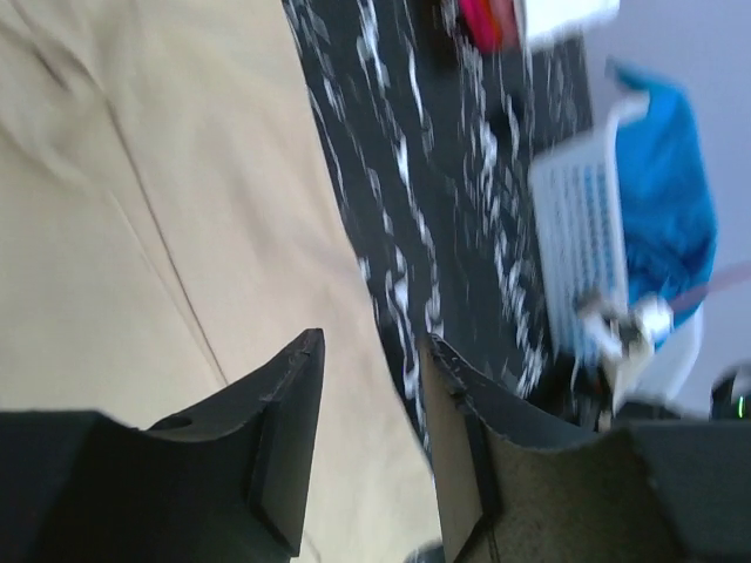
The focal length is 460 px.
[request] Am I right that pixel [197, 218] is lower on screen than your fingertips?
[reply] no
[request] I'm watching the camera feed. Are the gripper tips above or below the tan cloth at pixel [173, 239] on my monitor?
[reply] below
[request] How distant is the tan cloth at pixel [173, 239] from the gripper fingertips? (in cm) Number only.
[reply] 15.6
